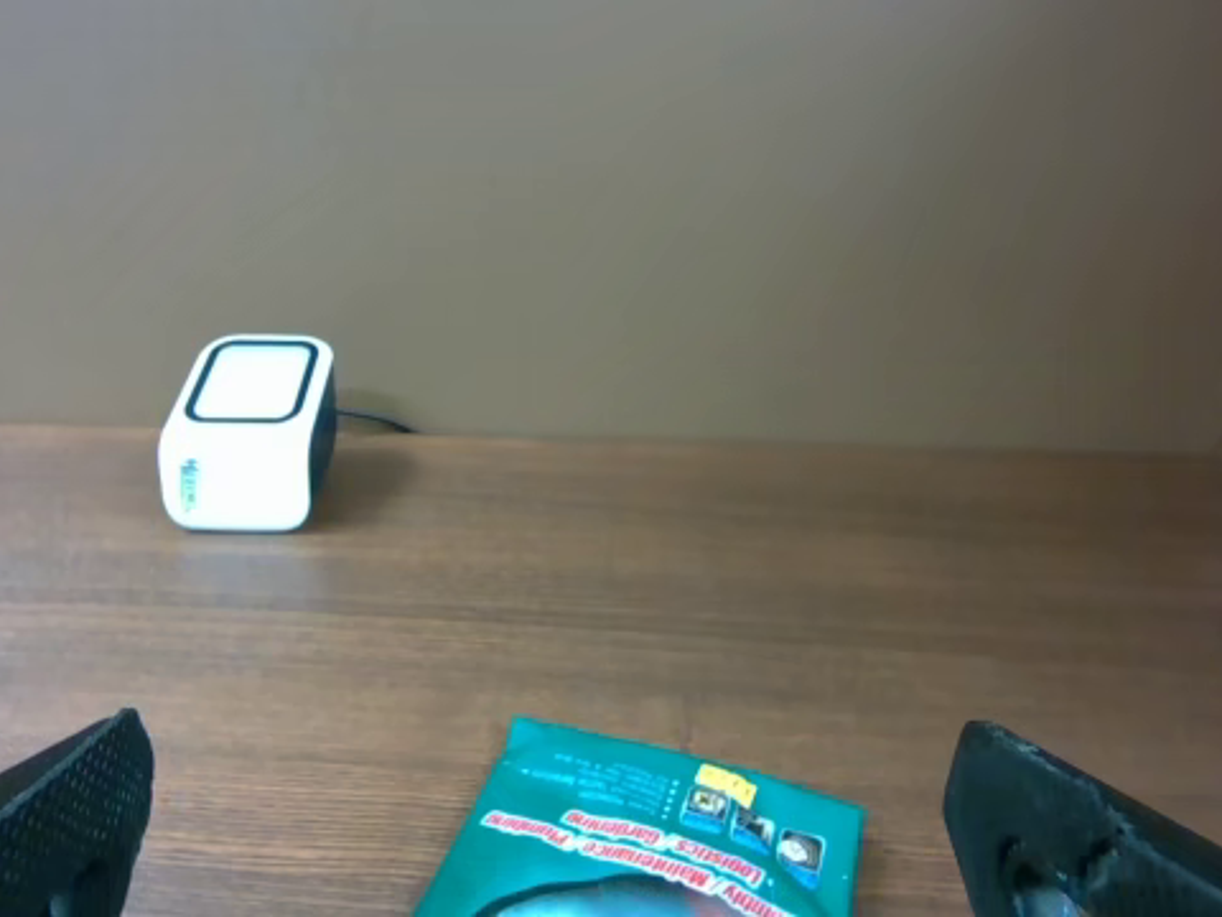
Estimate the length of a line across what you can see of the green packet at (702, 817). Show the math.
Physical span ≈ 14.0 cm
Endpoints: (469, 817), (861, 817)
Apparent span = 861 − 469 = 392 px
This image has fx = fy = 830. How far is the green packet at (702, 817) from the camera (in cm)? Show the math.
Depth = focal length × physical span ÷ apparent span = 830 × 14.0 ÷ 392 = 29.6 cm
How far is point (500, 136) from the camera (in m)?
0.560
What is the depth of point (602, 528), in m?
0.520
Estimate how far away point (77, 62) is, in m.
0.542
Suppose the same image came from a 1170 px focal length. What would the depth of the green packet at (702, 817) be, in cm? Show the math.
Depth = focal length × physical span ÷ apparent span = 1170 × 14.0 ÷ 392 = 41.8 cm
